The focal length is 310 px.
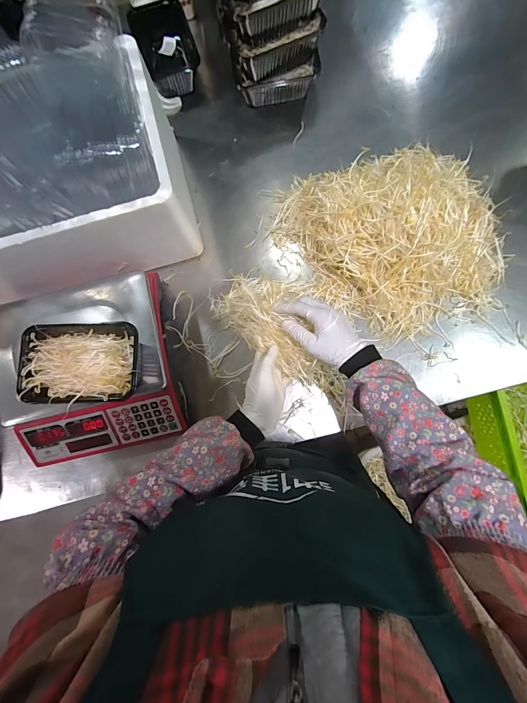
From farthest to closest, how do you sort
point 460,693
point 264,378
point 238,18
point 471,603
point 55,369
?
1. point 238,18
2. point 55,369
3. point 264,378
4. point 471,603
5. point 460,693

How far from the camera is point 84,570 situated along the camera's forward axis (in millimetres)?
284

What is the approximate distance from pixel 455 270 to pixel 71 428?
30.60 inches

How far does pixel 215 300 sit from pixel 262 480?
39.0 cm

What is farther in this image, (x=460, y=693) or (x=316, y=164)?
(x=316, y=164)

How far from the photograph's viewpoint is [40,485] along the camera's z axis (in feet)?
2.039

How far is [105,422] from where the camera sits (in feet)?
1.843

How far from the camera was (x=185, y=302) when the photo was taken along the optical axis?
0.648 meters

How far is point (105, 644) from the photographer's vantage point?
8.14 inches

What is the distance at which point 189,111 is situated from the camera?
69.9 cm

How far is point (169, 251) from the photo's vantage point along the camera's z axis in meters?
0.598

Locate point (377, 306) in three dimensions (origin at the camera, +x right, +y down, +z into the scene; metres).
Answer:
(0.221, -0.088, 0.592)

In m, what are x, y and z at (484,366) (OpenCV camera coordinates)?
(0.428, 0.029, 0.591)

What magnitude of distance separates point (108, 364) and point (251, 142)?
577 millimetres

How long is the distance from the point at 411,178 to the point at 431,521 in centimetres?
53.9

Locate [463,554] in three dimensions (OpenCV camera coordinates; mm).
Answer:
(173, 175, 264)

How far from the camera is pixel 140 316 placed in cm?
53.6

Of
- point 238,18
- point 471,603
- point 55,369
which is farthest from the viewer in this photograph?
point 238,18

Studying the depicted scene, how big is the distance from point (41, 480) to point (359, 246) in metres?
0.783

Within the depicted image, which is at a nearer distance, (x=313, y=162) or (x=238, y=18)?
(x=238, y=18)

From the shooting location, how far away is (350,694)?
178 mm

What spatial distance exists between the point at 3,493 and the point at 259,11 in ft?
3.318

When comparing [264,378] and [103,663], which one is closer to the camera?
[103,663]
